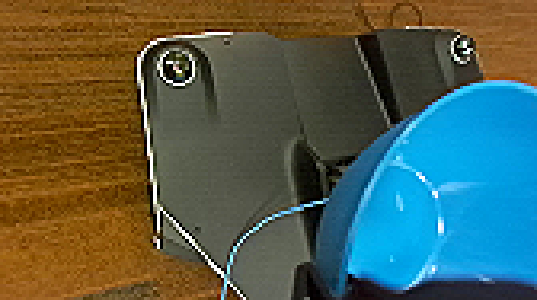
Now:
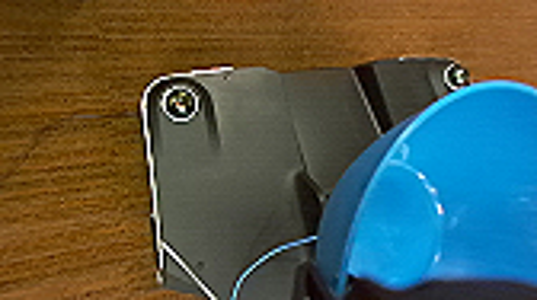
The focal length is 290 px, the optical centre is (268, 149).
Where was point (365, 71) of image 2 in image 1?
[369, 41]
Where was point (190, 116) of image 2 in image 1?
[187, 81]
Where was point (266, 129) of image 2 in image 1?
[266, 96]
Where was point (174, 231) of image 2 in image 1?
[171, 196]
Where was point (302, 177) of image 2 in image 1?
[302, 146]
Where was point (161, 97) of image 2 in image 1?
[158, 58]
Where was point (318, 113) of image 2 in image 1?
[319, 83]
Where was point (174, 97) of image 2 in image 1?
[170, 59]
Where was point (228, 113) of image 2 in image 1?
[227, 79]
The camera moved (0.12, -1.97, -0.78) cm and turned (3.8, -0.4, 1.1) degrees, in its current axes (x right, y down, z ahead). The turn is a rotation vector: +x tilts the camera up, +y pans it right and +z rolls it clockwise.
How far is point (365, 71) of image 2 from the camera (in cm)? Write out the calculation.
Same point in image 1: (369, 41)
Lens distortion: small
Without the rotation = (369, 41) rotated by (-3.8, 0.4, -1.1) degrees = (367, 60)
Parallax in y = 60 - 71 = -11 px
Pixels from centre = 60 - 149 = -89 px
Depth = (focal length × move down - pixels from centre × move ahead) / parallax = (290 × (-1.97) - (-89) × (-0.78)) / (-11) = (-571.3 - 69.42) / (-11) = -640.72 / (-11) = 58.2 cm
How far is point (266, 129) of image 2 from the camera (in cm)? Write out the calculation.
Same point in image 1: (266, 96)
Lens distortion: small
Without the rotation = (266, 96) rotated by (-3.8, 0.4, -1.1) degrees = (267, 116)
Parallax in y = 116 - 129 = -13 px
Pixels from centre = 116 - 149 = -33 px
Depth = (focal length × move down - pixels from centre × move ahead) / parallax = (290 × (-1.97) - (-33) × (-0.78)) / (-13) = (-571.3 - 25.74) / (-13) = -597.04 / (-13) = 45.9 cm
